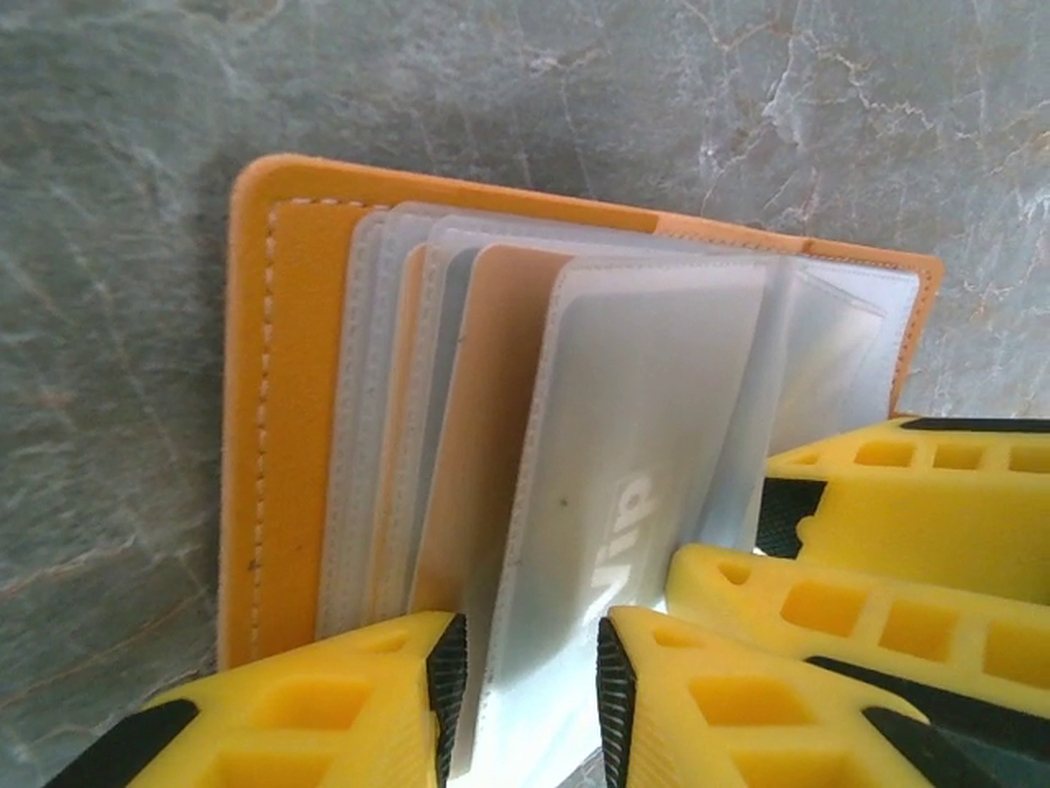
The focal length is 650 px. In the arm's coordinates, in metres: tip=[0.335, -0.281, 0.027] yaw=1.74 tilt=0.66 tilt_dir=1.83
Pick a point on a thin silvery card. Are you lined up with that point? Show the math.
Thin silvery card: at (647, 343)
Where the gripper would land if lowered vertically: (521, 631)
Offset right in the image: about 0.023 m
Offset up in the image: about 0.040 m
Image right, in the arm's axes = (cos(yaw), sin(yaw)) = (cos(1.74), sin(1.74)) = (-0.168, 0.986)
Image up, in the arm's axes = (-sin(yaw), cos(yaw)) = (-0.986, -0.168)
Move = offset right * image right + offset up * image up = 0.023 * (-0.168, 0.986) + 0.040 * (-0.986, -0.168) = (-0.043, 0.016) m
Target = tip + move = (0.335, -0.281) + (-0.043, 0.016) = (0.292, -0.265) m
Distance to move = sqrt((-0.043)^2 + 0.016^2) = 0.046 m
Lined up (within 0.02 m)? 0.046 >= 0.02, so no
